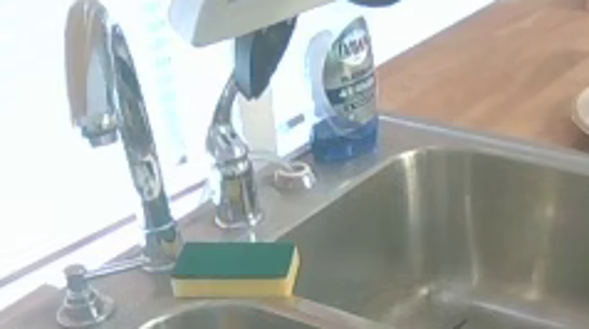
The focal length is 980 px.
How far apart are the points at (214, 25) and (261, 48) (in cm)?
8.4
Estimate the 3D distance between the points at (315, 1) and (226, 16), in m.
0.099
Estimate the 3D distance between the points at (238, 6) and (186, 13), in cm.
4.3
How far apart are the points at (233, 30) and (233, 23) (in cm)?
0.8
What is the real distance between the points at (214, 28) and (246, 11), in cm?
3.1
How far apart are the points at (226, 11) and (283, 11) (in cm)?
6.6
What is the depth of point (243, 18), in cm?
77.9
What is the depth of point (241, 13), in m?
0.772
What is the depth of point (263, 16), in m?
0.794
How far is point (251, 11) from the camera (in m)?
0.778
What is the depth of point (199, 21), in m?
0.742
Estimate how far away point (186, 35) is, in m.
0.752
